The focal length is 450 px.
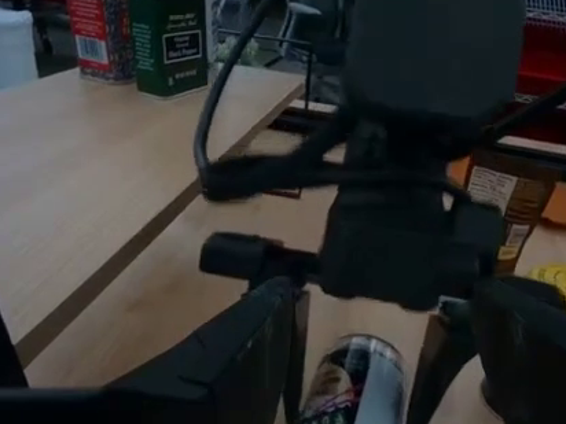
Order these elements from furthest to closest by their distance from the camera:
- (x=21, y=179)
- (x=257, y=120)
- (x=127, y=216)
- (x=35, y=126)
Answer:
1. (x=257, y=120)
2. (x=35, y=126)
3. (x=21, y=179)
4. (x=127, y=216)

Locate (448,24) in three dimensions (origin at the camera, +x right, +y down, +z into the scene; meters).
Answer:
(0.054, -0.062, 0.141)

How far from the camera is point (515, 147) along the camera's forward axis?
690mm

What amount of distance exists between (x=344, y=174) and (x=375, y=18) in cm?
5.4

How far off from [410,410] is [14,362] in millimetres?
178

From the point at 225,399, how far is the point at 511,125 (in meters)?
0.697

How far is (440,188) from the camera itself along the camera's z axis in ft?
0.538

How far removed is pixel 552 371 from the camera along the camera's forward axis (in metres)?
0.067

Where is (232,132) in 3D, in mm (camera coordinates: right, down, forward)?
(-34, -56, 323)

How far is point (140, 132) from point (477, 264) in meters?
0.238

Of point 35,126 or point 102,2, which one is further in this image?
point 102,2

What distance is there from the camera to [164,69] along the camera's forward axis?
0.364 metres

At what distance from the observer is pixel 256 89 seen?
0.422 metres

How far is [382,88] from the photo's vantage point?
0.143 metres

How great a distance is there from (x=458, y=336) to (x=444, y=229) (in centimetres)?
7.5

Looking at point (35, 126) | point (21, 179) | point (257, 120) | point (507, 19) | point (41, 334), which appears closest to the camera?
point (507, 19)

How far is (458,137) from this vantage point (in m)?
0.148

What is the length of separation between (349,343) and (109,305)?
0.210 metres

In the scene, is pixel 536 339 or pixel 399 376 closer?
pixel 536 339

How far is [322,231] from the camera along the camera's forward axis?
48.7cm

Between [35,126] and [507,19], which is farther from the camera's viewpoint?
[35,126]

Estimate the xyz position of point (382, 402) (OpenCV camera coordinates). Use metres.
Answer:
(0.054, 0.103, 0.233)

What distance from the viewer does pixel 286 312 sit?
98mm
